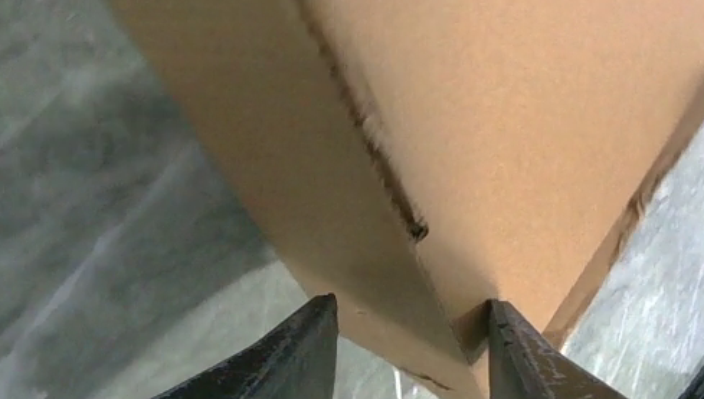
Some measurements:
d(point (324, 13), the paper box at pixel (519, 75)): 5.4 centimetres
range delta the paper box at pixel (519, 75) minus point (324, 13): 3.6 centimetres
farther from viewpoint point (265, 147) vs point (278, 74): point (265, 147)
